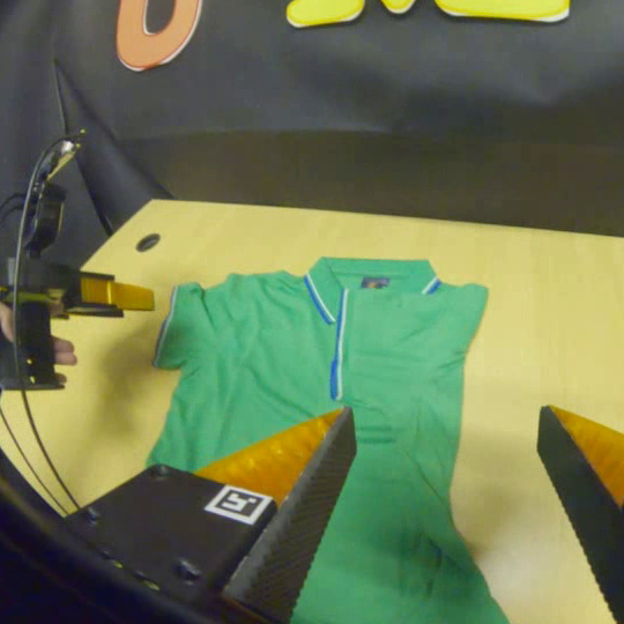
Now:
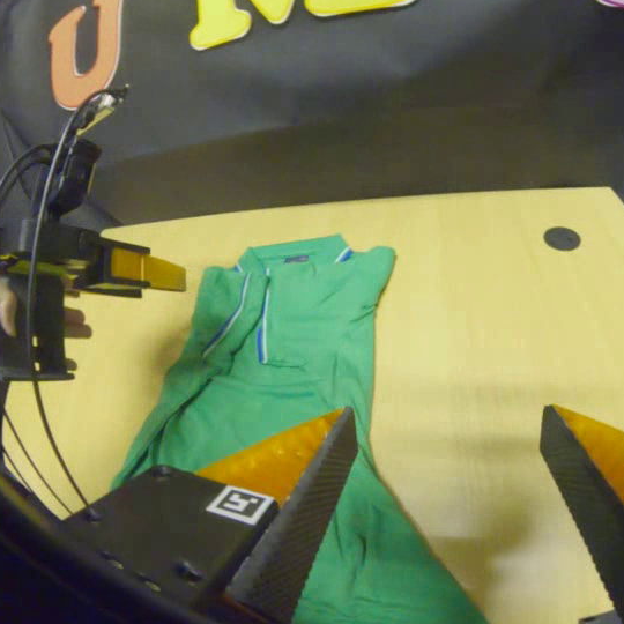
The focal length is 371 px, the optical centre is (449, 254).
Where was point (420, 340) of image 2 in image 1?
[509, 396]
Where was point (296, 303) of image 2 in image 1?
[376, 335]
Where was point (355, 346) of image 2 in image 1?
[442, 395]
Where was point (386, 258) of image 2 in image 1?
[479, 297]
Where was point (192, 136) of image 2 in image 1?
[273, 122]
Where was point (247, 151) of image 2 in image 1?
[335, 150]
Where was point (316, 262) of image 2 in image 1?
[401, 291]
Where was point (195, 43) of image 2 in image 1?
[293, 18]
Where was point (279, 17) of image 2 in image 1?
[399, 6]
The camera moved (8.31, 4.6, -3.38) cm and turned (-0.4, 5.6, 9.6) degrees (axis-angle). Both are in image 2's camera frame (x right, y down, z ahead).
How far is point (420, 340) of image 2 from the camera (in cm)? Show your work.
Match in image 1: (509, 396)
Lens distortion: too large to triangulate
Estimated depth ≈ 38.4 cm
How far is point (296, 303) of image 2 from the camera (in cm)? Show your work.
Match in image 1: (376, 335)
Lens distortion: too large to triangulate
Estimated depth ≈ 41.5 cm
